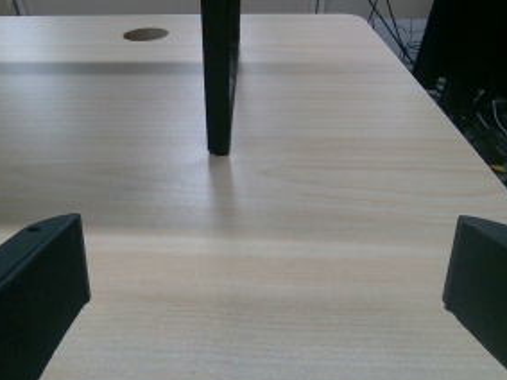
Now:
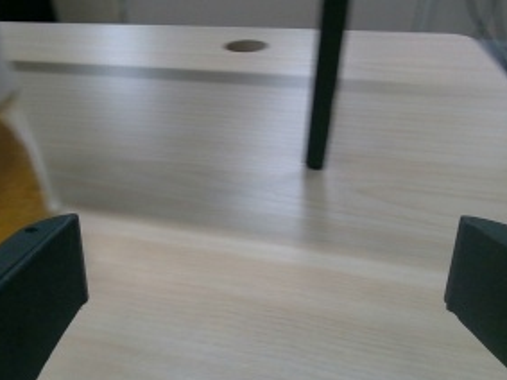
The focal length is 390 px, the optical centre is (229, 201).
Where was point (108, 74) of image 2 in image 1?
[0, 72]
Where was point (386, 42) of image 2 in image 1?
[283, 24]
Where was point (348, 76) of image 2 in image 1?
[248, 59]
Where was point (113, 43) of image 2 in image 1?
[2, 38]
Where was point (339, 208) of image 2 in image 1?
[247, 190]
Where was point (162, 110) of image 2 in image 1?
[62, 107]
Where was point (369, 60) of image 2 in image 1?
[269, 42]
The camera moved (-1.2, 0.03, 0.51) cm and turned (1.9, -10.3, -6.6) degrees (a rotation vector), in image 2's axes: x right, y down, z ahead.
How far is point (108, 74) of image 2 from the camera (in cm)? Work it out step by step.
Match in image 1: (0, 72)
Lens distortion: small
Without the rotation = (0, 72) rotated by (-1.9, 10.3, 6.6) degrees = (101, 76)
Disparity in x = 101 - 108 = -7 px, too small to triangulate
Depth ~ 45.8 cm
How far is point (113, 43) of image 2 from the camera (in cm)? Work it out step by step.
Match in image 1: (2, 38)
Lens distortion: small
Without the rotation = (2, 38) rotated by (-1.9, 10.3, 6.6) degrees = (107, 46)
Disparity in x = 107 - 113 = -6 px, too small to triangulate
Depth ~ 55.6 cm
